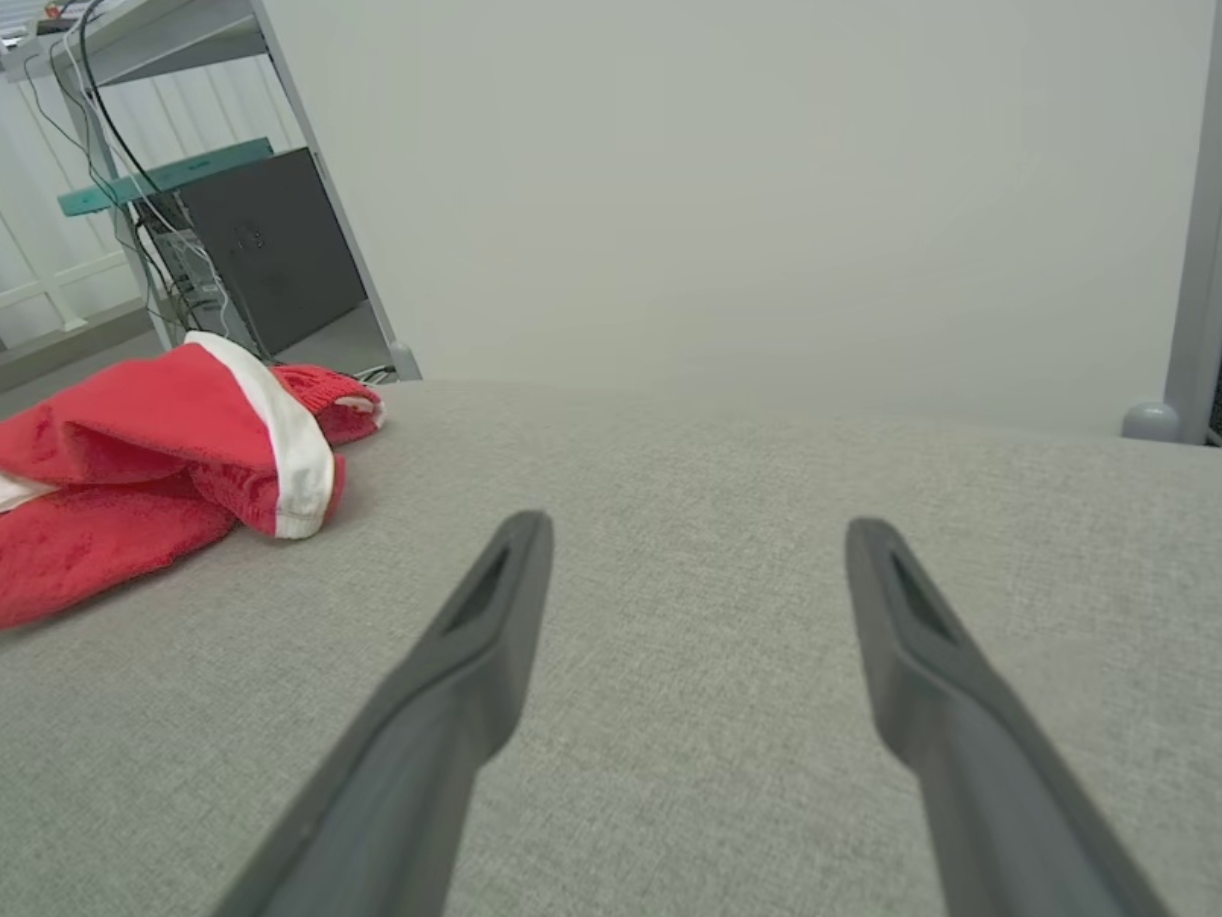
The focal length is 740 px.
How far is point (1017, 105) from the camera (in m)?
0.514
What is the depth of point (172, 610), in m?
0.340
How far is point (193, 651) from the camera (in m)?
0.309
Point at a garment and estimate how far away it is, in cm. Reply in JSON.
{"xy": [175, 449], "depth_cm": 33.5}
